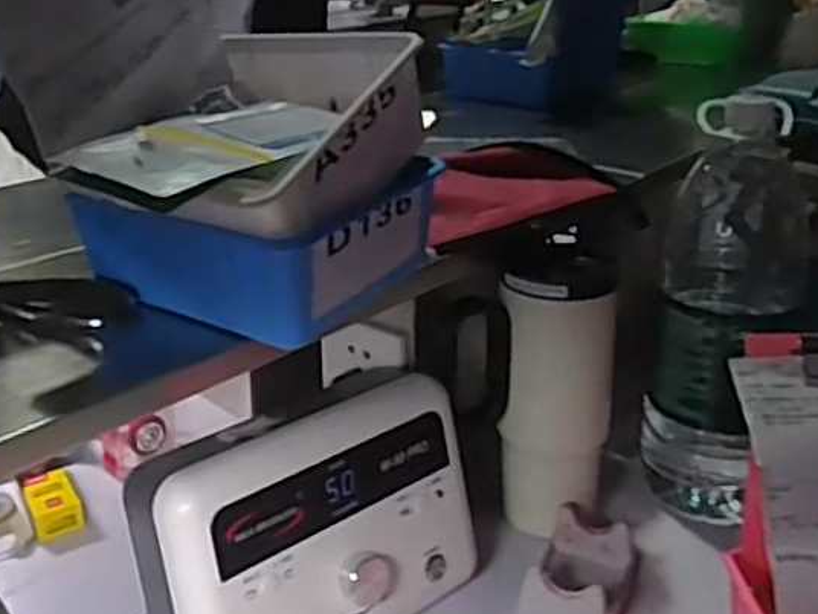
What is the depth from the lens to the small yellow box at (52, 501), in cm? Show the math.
Edge pixels: (42, 470), (65, 537)
Physical size across the view ≈ 5.6 cm
Size in pixels = sqrt((65 - 42)^2 + (537 - 470)^2) = 71 px
Focal length ≈ 890 px
Depth = focal length * physical size / size in pixels = 890 * 5.6 / 71 = 70.2 cm
